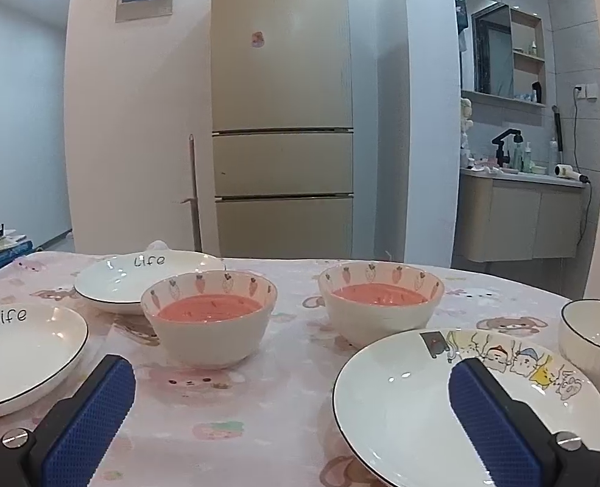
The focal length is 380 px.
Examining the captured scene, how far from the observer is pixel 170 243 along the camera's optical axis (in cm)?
187.1

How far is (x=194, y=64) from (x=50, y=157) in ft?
8.240

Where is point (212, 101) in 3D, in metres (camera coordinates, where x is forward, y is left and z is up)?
(1.271, 0.314, 0.518)

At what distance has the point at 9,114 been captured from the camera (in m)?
2.421

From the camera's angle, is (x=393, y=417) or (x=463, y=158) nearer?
(x=393, y=417)

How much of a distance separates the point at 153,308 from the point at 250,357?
10.0 cm

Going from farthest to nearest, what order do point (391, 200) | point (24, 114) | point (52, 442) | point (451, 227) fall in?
point (24, 114)
point (391, 200)
point (451, 227)
point (52, 442)

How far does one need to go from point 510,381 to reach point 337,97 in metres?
1.226

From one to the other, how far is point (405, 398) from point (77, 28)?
223.4 cm

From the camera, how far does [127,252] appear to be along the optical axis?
187.0 cm

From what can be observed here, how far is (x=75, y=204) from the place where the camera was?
5.866 ft

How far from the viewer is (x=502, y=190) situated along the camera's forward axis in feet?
4.898

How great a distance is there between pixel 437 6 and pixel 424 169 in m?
0.728

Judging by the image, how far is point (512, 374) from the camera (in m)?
0.268

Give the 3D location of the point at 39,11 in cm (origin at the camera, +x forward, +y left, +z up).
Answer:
(243.6, 248.7, 227.9)

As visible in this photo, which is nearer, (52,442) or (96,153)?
(52,442)

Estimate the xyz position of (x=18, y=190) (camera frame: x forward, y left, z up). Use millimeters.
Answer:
(2666, 2539, 494)

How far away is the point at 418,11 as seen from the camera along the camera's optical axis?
1.283 meters

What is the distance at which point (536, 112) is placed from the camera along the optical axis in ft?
6.020

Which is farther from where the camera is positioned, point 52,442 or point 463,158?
point 463,158

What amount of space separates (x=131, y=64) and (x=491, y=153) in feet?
6.572

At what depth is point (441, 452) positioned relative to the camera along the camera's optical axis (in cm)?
20.6

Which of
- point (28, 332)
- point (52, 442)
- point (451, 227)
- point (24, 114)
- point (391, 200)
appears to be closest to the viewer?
point (52, 442)
